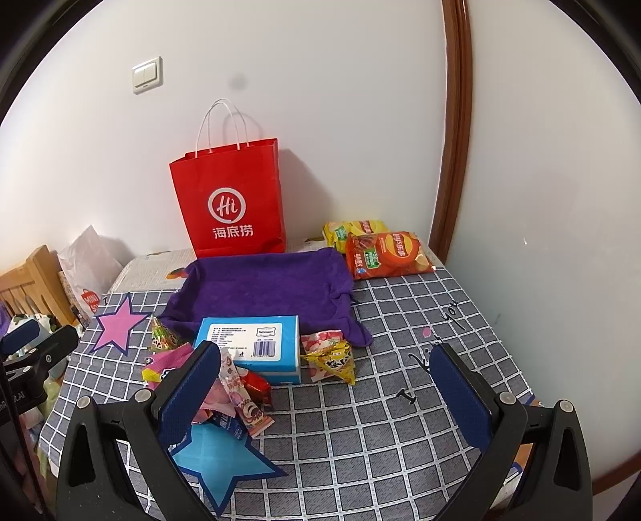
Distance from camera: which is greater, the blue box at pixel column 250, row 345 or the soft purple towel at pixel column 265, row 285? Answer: My answer is the soft purple towel.
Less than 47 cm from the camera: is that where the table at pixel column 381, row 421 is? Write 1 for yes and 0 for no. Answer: 1
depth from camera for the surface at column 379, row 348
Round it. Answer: Somewhere near 38 cm.
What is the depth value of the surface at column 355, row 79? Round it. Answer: That's 45 cm.
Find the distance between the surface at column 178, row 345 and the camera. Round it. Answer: I'd say 34 cm.
